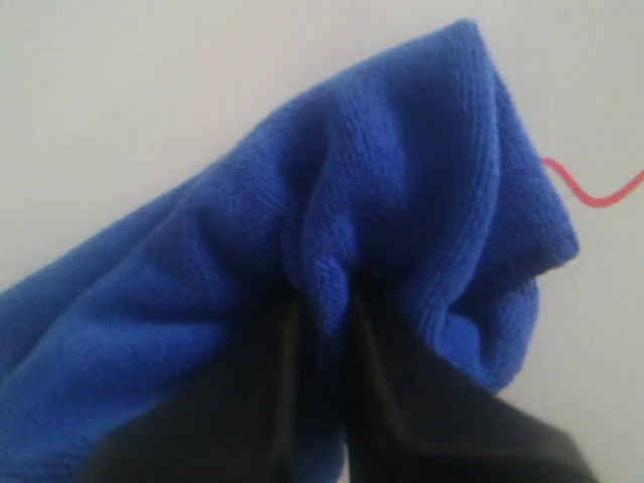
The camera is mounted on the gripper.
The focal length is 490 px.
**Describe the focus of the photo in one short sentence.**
The image is soft and slightly blurry, especially toward the bottom.

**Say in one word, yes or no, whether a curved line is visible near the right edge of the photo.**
Yes

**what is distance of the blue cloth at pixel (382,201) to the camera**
Around 0.106 meters

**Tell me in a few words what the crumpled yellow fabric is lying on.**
The fabric is blue, on a pale surface.

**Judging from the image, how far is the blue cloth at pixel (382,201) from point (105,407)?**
Around 0.074 meters

